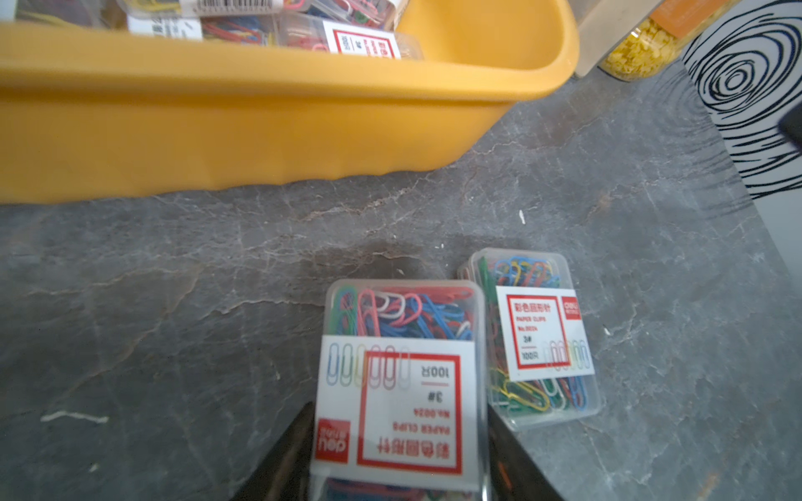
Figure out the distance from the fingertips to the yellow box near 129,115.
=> 10.4 cm
